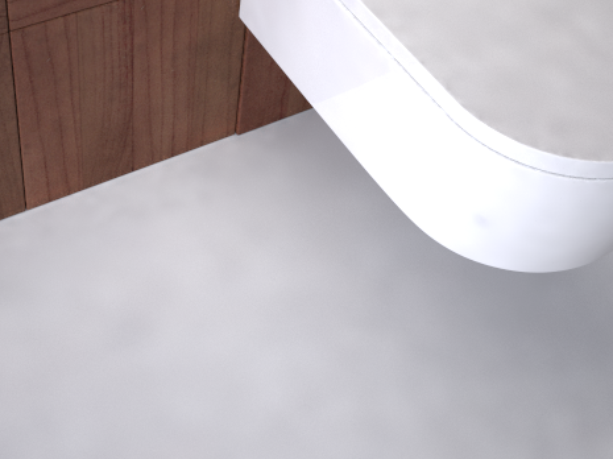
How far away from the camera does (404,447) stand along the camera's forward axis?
4.60 feet

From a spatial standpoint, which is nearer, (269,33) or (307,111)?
(269,33)

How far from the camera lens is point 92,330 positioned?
1.46 m

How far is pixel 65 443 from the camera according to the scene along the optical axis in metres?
1.36

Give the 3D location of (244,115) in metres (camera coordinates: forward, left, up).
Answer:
(1.66, 0.09, 0.16)

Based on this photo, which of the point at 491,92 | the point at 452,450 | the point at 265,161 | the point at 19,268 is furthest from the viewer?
the point at 265,161

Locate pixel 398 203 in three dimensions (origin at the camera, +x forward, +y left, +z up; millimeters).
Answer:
(1318, -104, 29)

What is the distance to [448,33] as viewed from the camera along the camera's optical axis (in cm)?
121

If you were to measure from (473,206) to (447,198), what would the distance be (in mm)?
34

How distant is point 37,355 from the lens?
1427 millimetres

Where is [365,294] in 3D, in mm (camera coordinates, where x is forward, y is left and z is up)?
(1535, -78, -84)

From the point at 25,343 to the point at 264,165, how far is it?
0.42 meters

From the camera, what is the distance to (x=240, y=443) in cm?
138

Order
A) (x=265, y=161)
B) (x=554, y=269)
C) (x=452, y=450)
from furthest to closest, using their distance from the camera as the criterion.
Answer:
(x=265, y=161)
(x=452, y=450)
(x=554, y=269)

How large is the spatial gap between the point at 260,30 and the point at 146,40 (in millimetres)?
141

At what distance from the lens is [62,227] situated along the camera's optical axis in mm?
1548

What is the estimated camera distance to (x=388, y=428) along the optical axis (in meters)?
1.42

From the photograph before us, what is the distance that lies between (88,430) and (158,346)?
0.14m

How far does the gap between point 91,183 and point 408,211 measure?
493mm

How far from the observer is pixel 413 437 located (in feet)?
4.63

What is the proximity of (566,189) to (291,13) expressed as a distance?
41 cm

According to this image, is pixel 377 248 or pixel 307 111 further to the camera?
pixel 307 111

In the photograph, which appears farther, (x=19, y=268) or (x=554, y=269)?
(x=19, y=268)
